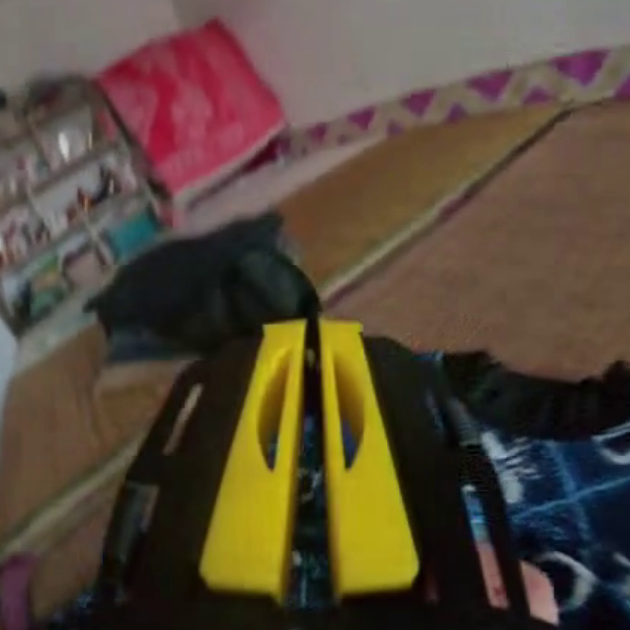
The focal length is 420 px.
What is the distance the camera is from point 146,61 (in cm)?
265.7

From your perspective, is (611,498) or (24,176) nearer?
(611,498)

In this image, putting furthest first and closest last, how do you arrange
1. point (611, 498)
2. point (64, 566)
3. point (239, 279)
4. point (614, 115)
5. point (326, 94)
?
point (326, 94)
point (614, 115)
point (239, 279)
point (64, 566)
point (611, 498)

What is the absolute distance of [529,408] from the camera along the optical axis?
429 millimetres

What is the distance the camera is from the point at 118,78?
8.546 ft

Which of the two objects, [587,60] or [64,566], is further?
[587,60]

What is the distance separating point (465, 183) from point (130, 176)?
2811mm

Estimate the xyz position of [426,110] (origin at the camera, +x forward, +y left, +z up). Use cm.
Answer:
(210.9, -61.1, 112.5)

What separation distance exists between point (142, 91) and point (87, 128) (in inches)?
22.80

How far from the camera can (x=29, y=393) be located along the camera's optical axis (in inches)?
50.46

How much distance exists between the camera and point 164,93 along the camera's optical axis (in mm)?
2729

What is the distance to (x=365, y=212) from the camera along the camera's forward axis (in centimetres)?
124.3

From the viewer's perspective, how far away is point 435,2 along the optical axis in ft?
5.390

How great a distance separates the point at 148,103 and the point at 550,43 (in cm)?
259.0

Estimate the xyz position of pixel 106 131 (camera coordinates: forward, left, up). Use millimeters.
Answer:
(2887, 1636, 1438)

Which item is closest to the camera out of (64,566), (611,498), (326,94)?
(611,498)

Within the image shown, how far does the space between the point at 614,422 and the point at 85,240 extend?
342.5cm

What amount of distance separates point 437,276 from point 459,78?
5.286ft

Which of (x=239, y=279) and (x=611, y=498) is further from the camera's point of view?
(x=239, y=279)

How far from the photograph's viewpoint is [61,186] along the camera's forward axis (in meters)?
2.837

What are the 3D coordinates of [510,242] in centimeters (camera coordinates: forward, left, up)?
(76.2, -38.2, 14.4)

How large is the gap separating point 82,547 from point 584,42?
220.7 cm

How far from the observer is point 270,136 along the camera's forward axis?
3.055 m
